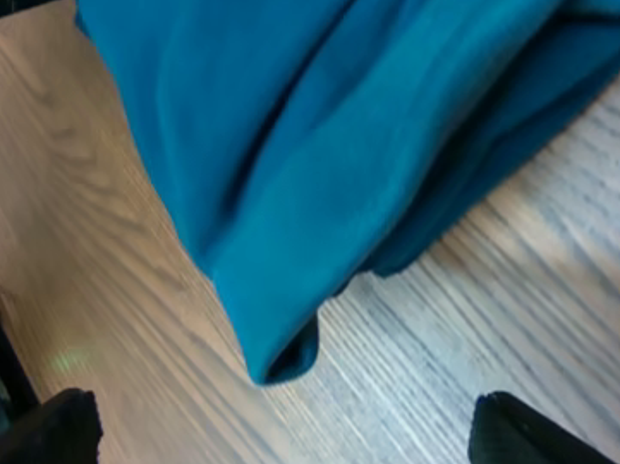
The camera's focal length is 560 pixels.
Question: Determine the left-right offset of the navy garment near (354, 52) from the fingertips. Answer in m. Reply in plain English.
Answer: For the navy garment: 0.019 m to the right.

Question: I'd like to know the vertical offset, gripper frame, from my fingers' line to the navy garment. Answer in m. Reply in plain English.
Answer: Target offset 0.048 m up.

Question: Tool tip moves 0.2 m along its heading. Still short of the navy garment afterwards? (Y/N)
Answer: N.

